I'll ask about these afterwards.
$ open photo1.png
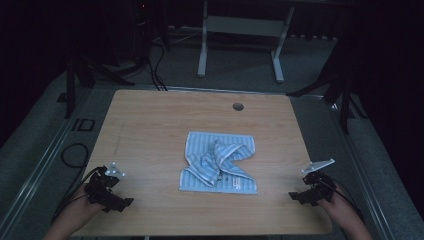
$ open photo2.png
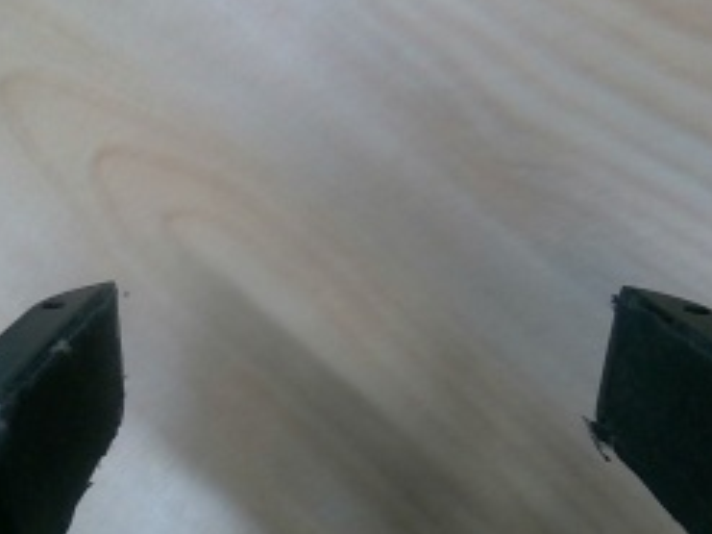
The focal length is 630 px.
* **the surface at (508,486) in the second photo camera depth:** 13.2 cm
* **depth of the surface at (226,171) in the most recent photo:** 13.9 cm
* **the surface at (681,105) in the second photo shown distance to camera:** 14.8 cm
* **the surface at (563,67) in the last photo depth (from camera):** 14.8 cm
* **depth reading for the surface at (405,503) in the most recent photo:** 13.0 cm
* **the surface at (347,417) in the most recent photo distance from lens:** 13.2 cm
